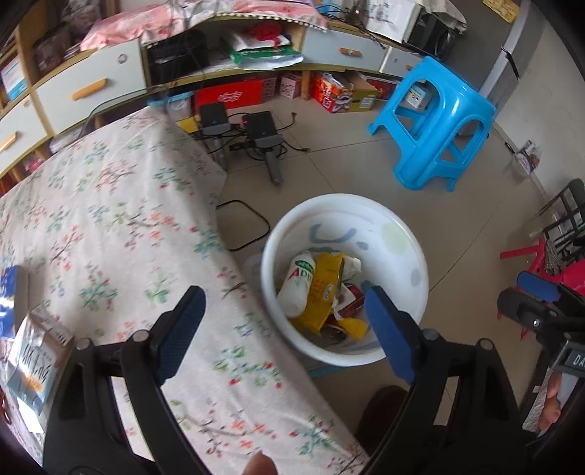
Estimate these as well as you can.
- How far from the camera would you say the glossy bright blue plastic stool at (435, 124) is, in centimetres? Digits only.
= 56.7
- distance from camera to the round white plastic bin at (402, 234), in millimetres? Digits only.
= 248
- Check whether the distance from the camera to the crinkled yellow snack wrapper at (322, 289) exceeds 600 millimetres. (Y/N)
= N
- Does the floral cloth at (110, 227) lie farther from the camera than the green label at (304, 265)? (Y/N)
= N
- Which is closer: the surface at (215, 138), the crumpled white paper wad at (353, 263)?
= crumpled white paper wad at (353, 263)
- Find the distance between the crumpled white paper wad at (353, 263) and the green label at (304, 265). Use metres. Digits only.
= 0.082
